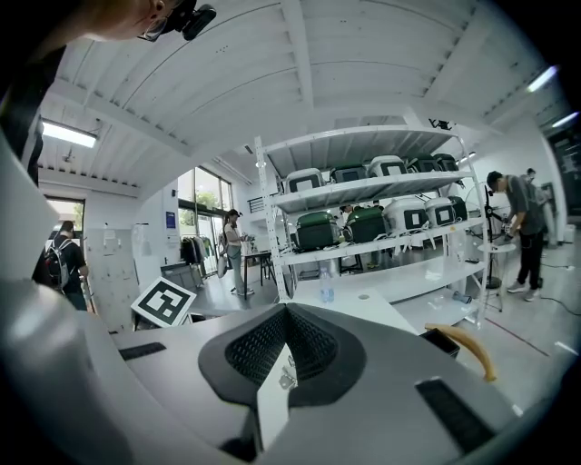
[request] Pixel (343, 194) and pixel (214, 180): how much farther off is the second one? Tell me briefly.
[reply] Roughly 4.33 metres.
[request] How distant is pixel (260, 204) from pixel (238, 155)? Tell me briefly.
[reply] Approximately 2.80 metres.
[request] Determine whether pixel (231, 286) or pixel (207, 281) is closer to the camera. Answer in a sentence.
[reply] The closer one is pixel (231, 286).
[request] I want to know how far pixel (238, 155) is from the camera. Answer in a sentence.
[reply] I'd say 5.17 metres.
[request] Are the camera and pixel (260, 204) more than 9 metres apart?
[reply] No.
[request] pixel (212, 274) further than 8 metres from cam
[reply] No.
[request] In three-dimensional space, how far apart are pixel (212, 274) and pixel (231, 286)? Tell me briefly.
[reply] Somewhere around 1.90 metres.
